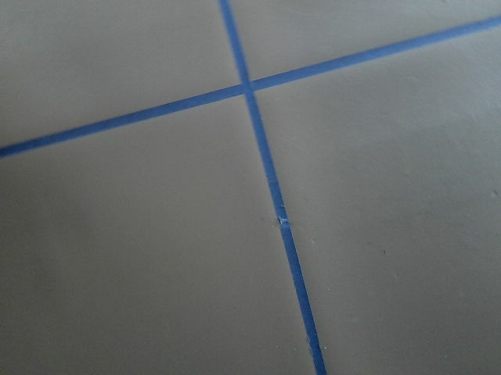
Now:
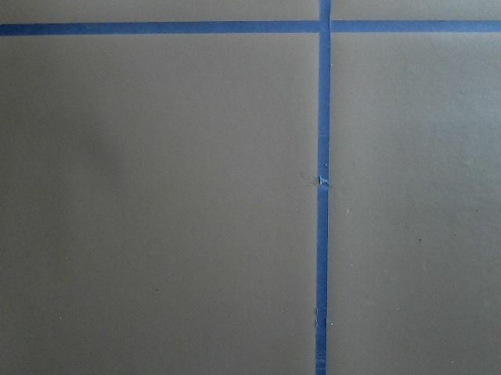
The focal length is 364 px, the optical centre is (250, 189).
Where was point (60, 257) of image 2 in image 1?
[66, 349]
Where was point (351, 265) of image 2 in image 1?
[329, 289]
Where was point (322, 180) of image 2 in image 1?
[282, 220]
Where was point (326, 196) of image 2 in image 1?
[289, 233]
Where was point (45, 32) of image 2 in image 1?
[7, 154]
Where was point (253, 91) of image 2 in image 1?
[200, 159]
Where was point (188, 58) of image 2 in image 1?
[136, 144]
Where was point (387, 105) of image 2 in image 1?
[320, 140]
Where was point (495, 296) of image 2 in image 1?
[467, 285]
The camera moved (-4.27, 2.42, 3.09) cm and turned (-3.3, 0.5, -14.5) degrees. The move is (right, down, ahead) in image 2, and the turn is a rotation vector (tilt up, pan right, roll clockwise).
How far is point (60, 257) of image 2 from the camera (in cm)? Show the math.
In image 1: (66, 349)
Lens distortion: small
With the camera's turn undone = (66, 349) rotated by (3.3, -0.5, 14.5) degrees = (34, 275)
Disparity in x = 34 − 60 = -26 px
Pixels from centre = 34 − 250 = -216 px
Depth = (focal length × move right − pixels from centre × move ahead) ÷ disparity = (364 × (-4.27) − (-216) × 3.09) ÷ (-26) = (-1554.28 − (-667.44)) ÷ (-26) = -886.84 ÷ (-26) = 34.1 cm
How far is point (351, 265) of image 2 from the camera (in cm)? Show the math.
In image 1: (329, 289)
Lens distortion: small
With the camera's turn undone = (329, 289) rotated by (3.3, -0.5, 14.5) degrees = (300, 283)
Disparity in x = 300 − 351 = -51 px
Pixels from centre = 300 − 250 = 50 px
Depth = (focal length × move right − pixels from centre × move ahead) ÷ disparity = (364 × (-4.27) − 50 × 3.09) ÷ (-51) = (-1554.28 − 154.5) ÷ (-51) = -1708.78 ÷ (-51) = 33.5 cm
